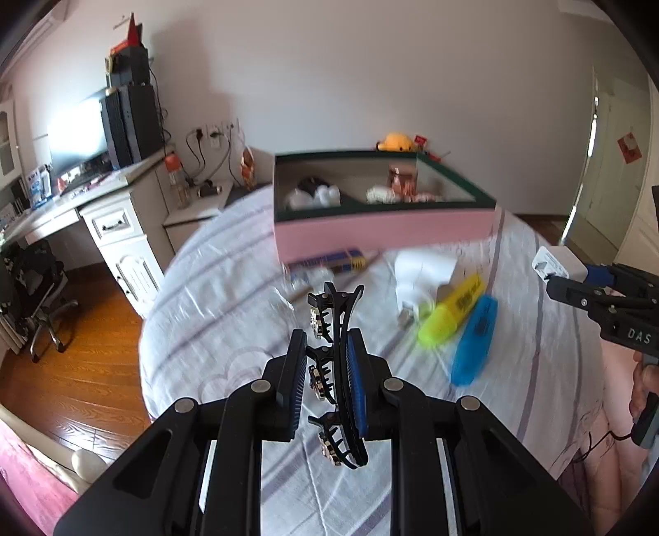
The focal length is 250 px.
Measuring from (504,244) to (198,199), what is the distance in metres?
1.217

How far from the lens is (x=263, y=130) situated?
3.758 feet

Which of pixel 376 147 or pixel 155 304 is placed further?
pixel 376 147

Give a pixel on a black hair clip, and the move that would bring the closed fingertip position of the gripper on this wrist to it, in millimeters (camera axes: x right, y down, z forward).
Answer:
[337,371], offset (6, 8, -28)

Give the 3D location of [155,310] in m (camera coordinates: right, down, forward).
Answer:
(-0.168, 0.039, 0.212)

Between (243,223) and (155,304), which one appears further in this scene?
(243,223)

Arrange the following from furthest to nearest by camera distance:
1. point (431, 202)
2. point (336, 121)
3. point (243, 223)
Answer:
point (336, 121) > point (243, 223) > point (431, 202)

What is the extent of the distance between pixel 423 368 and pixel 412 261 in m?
0.087

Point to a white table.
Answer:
[99,206]

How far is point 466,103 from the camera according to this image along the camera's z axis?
3.796ft

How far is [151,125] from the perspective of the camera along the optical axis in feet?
2.751

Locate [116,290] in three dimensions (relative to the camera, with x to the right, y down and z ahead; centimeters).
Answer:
(-134.1, 12.2, 123.4)

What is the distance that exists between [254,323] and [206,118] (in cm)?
129.1

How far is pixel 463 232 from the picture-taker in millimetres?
282

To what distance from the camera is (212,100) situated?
977mm

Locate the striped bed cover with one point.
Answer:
(230, 297)

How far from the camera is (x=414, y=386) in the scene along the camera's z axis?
0.074 meters

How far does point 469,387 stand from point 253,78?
139.0 centimetres

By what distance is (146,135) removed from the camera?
81.1 cm

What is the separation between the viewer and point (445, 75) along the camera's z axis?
3.410 feet
